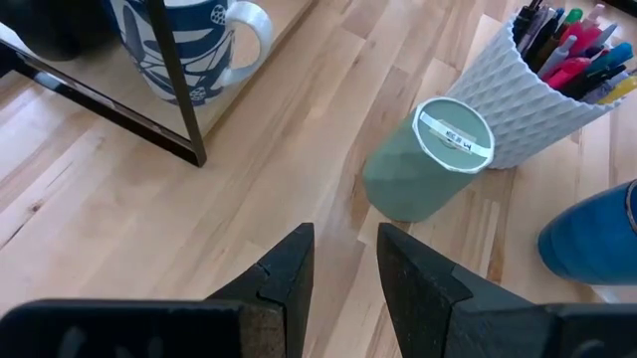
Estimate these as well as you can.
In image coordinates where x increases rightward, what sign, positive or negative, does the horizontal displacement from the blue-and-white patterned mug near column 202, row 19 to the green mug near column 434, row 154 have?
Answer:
positive
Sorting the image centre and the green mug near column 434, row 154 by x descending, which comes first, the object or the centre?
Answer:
the object
